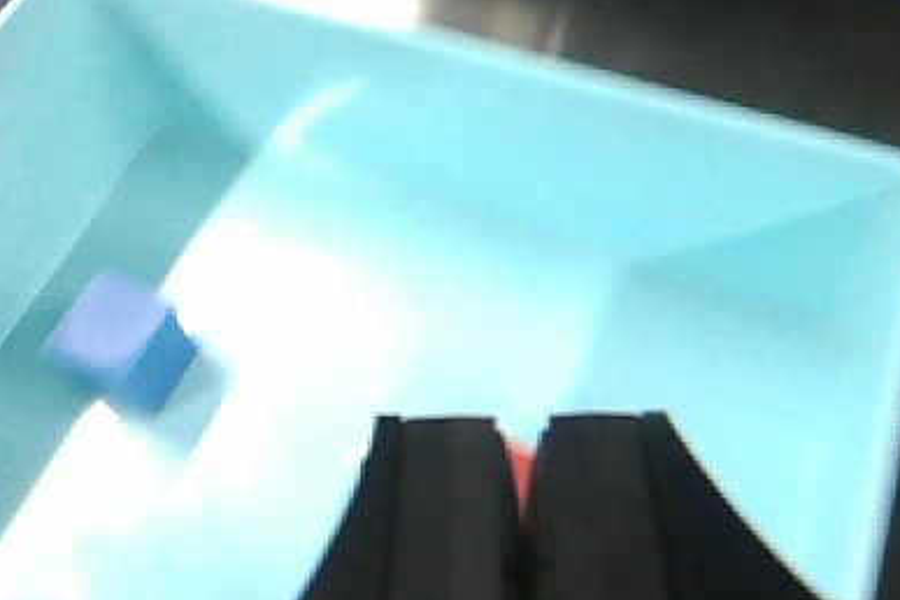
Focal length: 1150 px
[request] Do you know how wide the blue cube is in inches?
[reply] 1.8 inches
[request] depth from camera for the blue cube
(in inches)
[reply] 15.3 inches
